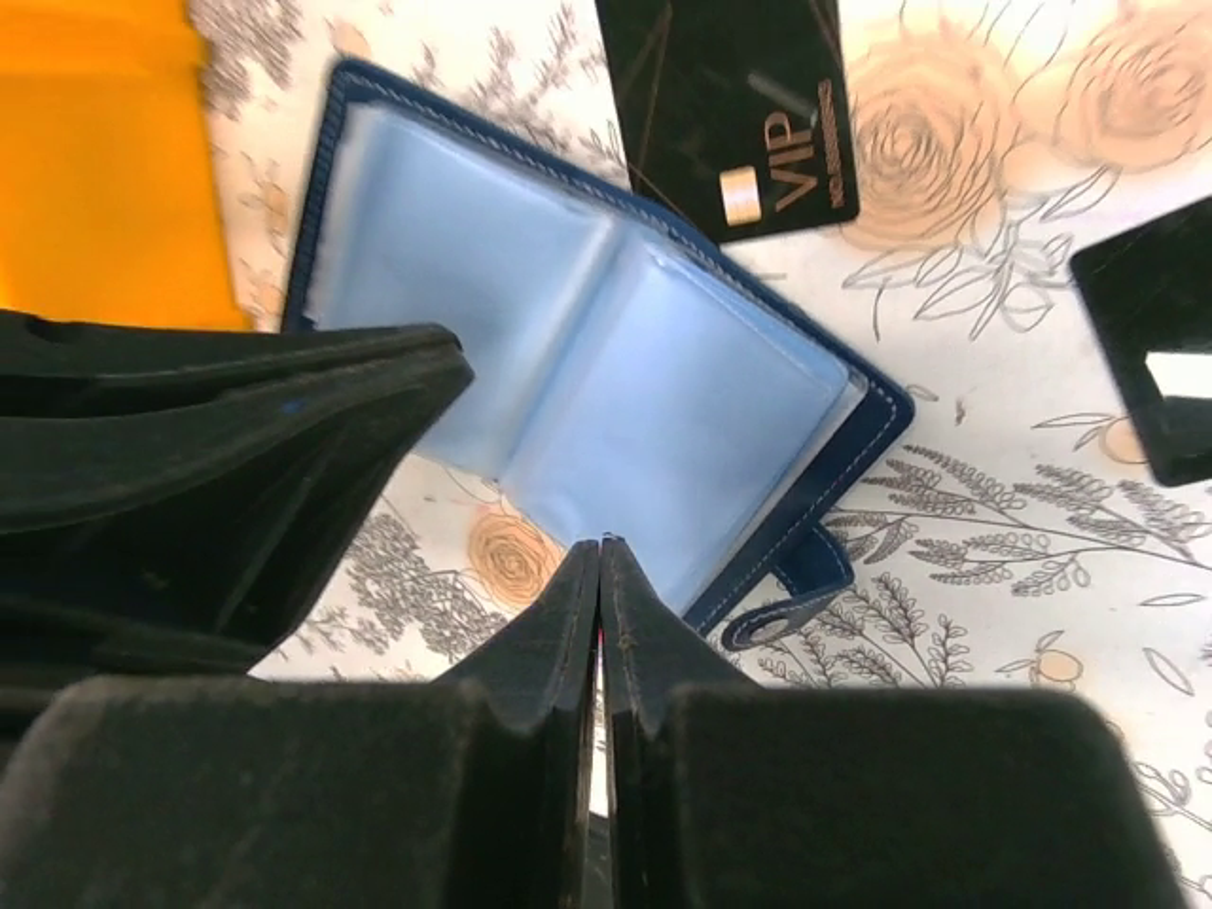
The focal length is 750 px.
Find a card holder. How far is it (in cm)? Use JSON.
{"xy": [654, 402], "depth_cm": 19.4}
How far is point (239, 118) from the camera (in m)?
0.24
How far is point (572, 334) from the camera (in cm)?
19.7
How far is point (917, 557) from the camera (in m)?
0.19
